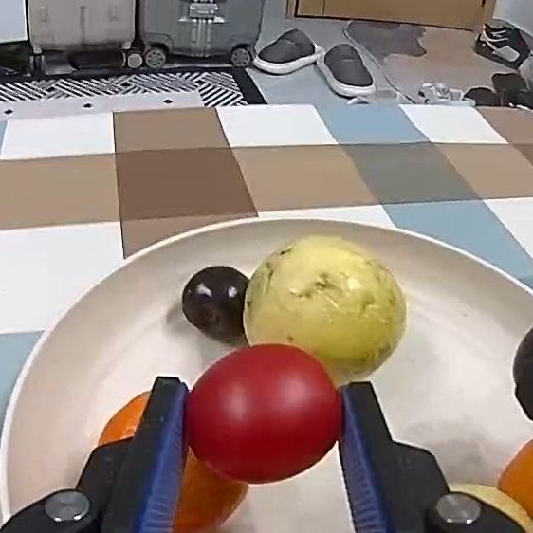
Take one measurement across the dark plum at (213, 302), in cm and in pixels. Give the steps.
True span ≈ 2.6 cm
Edges: (212, 339), (215, 266)
Span in pixels = √((215 − 212)² + (339 − 266)²) = 73 px
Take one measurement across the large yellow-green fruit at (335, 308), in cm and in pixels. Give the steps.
True span ≈ 5.1 cm
Edges: (254, 270), (401, 339)
Span in pixels = √((401 − 254)² + (339 − 270)²) = 162 px
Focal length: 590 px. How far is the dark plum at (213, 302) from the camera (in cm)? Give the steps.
Depth = focal length × true span ÷ span in pixels = 590 × 2.6 ÷ 73 = 21.0 cm
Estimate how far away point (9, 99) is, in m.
1.433
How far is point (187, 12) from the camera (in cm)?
159.0
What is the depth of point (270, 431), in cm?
10.6
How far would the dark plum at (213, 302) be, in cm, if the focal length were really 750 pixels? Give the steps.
Depth = focal length × true span ÷ span in pixels = 750 × 2.6 ÷ 73 = 26.7 cm
